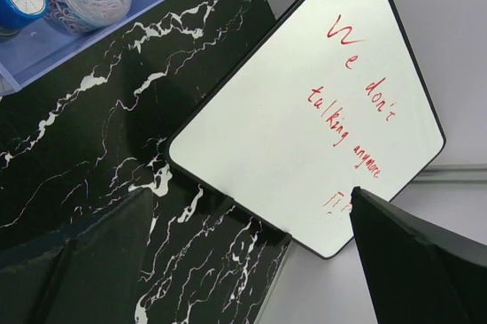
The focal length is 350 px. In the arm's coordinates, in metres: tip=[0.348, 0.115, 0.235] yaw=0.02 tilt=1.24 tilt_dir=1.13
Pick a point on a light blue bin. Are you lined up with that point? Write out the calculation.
Light blue bin: pixel (0, 68)
Where the gripper would land if lowered vertically: (40, 200)
Gap right in the image ≈ -0.056 m
Gap up in the image ≈ 0.076 m
Image right, in the arm's axes = (cos(yaw), sin(yaw)) = (cos(0.02), sin(0.02)) = (1.000, 0.020)
Image up, in the arm's axes = (-sin(yaw), cos(yaw)) = (-0.020, 1.000)
Move = gap right × image right + gap up × image up = -0.056 × (1.000, 0.020) + 0.076 × (-0.020, 1.000) = (-0.058, 0.075) m
Target = tip + move = (0.348, 0.115) + (-0.058, 0.075) = (0.290, 0.190) m
Length of the move = √((-0.058)² + 0.075²) = 0.095 m
Lined up (within 0.02 m)? 0.095 ≥ 0.02, so no
